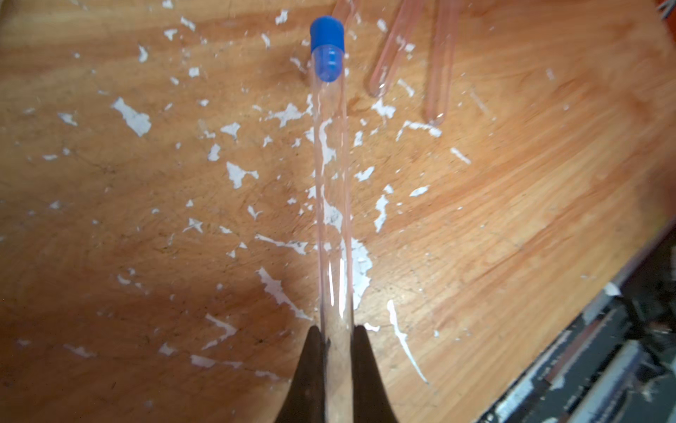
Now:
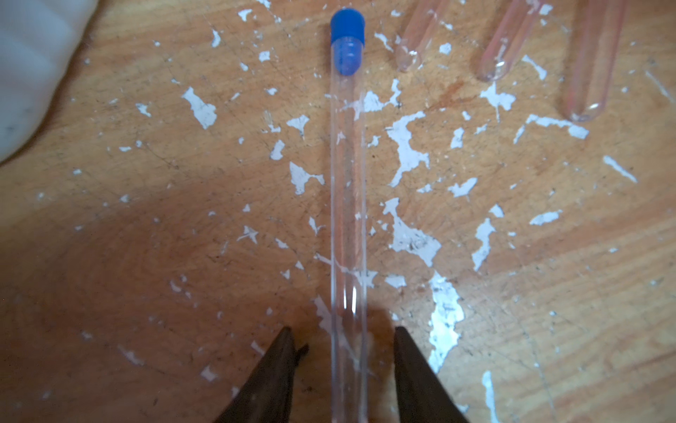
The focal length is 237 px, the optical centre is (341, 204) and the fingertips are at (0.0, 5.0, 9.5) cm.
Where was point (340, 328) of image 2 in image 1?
[280, 289]
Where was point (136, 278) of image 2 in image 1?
[78, 278]
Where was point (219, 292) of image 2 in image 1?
[170, 277]
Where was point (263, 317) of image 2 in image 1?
[214, 292]
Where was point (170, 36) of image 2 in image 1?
[92, 49]
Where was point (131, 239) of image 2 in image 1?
[68, 243]
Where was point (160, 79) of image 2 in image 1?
[84, 90]
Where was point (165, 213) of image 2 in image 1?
[105, 215]
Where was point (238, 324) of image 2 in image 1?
[191, 302]
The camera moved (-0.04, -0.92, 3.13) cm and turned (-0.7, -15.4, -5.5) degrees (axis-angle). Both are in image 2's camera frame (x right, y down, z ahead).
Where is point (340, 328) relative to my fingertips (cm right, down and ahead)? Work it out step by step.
Match in image 1: (280, 289)
Lens distortion: small
Without the rotation = (280, 289) rotated by (0.7, 15.4, 5.5) degrees = (338, 280)
Parallax in y = 280 − 328 = -48 px
Pixels from centre = 280 − 204 = 76 px
Depth = (focal length × move down − pixels from centre × move ahead) ÷ parallax = (237 × (-0.92) − 76 × 3.13) ÷ (-48) = (-218.04 − 237.88) ÷ (-48) = -455.92 ÷ (-48) = 9.5 cm
Right of the camera ≈ -0.1 cm
Down from the camera ≈ 4.7 cm
From the fingertips = (right, down, depth) − fingertips = (-0.1, 4.7, 9.5) − (0.0, 5.0, 9.5) = (-0.1, -0.3, 0.0) cm
Is that point where the fingertips would close? yes
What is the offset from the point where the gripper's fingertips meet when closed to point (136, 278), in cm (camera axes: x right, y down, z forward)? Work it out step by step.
Match in image 1: (78, 278)
Lens distortion: small
Without the rotation = (78, 278) rotated by (0.7, 15.4, 5.5) degrees = (186, 242)
Parallax in x = 186 − 136 = 50 px
Pixels from centre = 186 − 341 = -155 px
Depth = (focal length × move right − pixels from centre × move ahead) ÷ parallax = (237 × (-0.04) − (-155) × 3.13) ÷ 50 = (-9.48 − (-485.15)) ÷ 50 = 475.67 ÷ 50 = 9.5 cm
Right of the camera ≈ -8.3 cm
Down from the camera ≈ 2.8 cm
From the fingertips = (right, down, depth) − fingertips = (-8.3, 2.8, 9.5) − (0.0, 5.0, 9.5) = (-8.3, -2.2, 0.0) cm
Is that point where the fingertips would close? no
